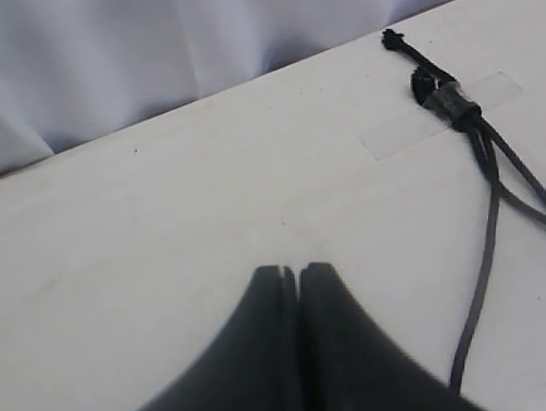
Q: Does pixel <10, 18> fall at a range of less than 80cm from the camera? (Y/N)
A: Y
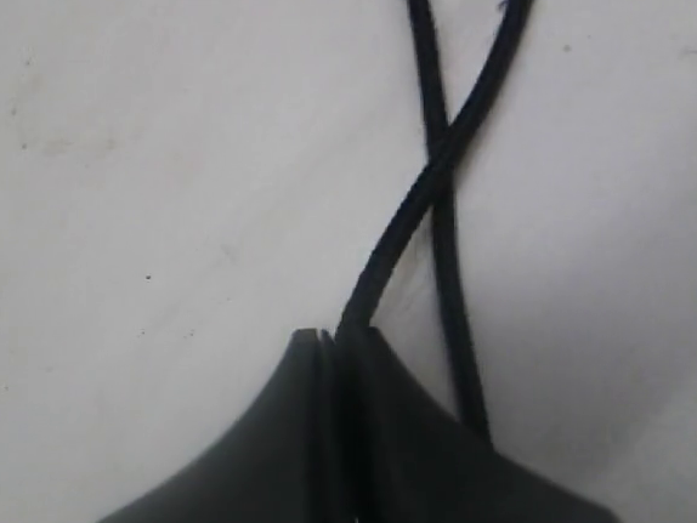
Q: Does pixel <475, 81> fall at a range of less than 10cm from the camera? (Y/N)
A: N
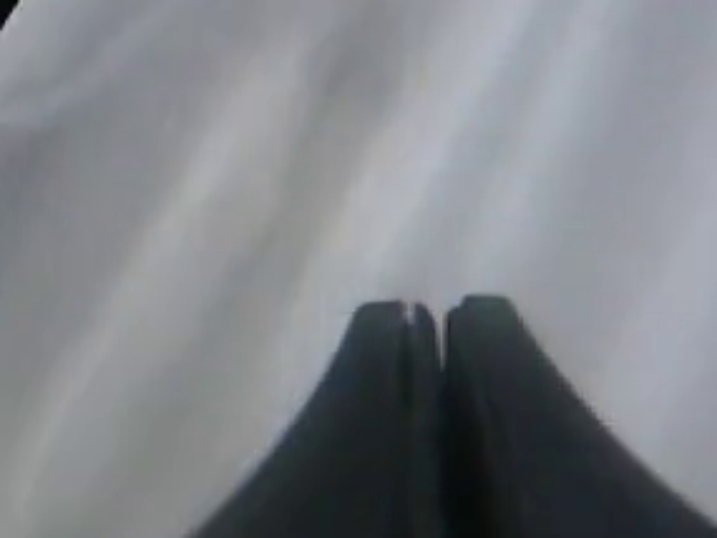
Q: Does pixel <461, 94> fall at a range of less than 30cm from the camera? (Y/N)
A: N
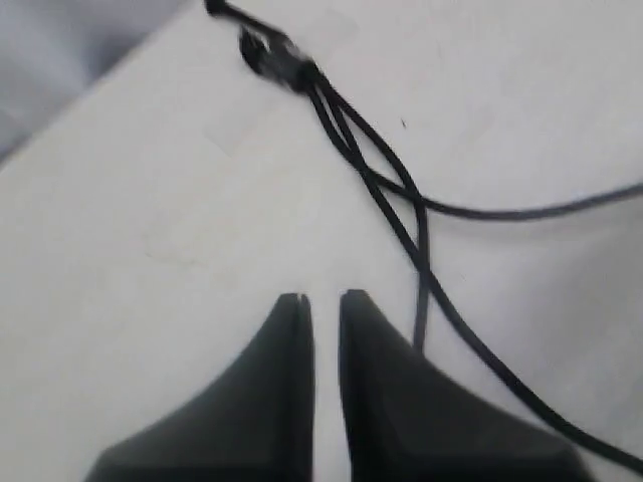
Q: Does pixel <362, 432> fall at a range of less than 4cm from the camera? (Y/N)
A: N
